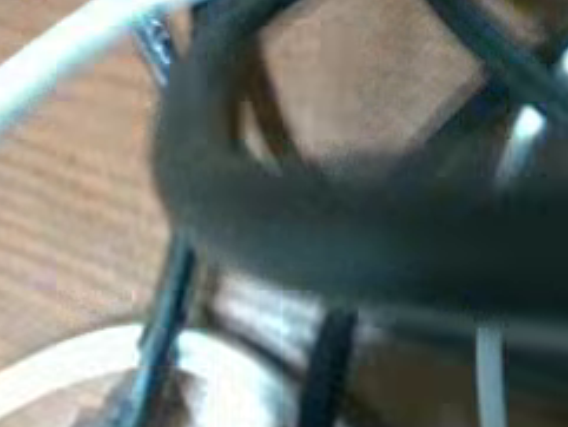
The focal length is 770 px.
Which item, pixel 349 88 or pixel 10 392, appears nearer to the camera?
pixel 349 88

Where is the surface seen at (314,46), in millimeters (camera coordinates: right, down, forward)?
(4, -23, 107)

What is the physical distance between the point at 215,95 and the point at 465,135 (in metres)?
0.037

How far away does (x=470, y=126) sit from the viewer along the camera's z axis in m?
0.096

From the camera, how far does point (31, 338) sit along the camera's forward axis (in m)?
0.130

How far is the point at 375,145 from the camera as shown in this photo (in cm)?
10.3

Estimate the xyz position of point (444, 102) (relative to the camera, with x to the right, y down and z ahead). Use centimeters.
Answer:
(2.1, -1.4, 9.9)

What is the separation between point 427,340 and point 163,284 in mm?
40

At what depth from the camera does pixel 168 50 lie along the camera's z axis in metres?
0.117

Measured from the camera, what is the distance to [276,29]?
0.358 feet

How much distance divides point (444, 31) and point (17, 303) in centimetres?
8.2

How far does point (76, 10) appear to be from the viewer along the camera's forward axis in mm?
124

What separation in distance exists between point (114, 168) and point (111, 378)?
0.033 m

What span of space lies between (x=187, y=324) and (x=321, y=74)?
4.2cm

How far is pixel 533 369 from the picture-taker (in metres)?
0.094

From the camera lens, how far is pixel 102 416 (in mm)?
124

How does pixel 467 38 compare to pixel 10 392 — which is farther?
pixel 10 392

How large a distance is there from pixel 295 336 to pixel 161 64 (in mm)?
45

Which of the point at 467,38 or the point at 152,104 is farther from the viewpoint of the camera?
the point at 152,104

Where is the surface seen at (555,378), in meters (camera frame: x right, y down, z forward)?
(0.034, 0.021, 0.093)

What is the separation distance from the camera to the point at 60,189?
0.414 feet
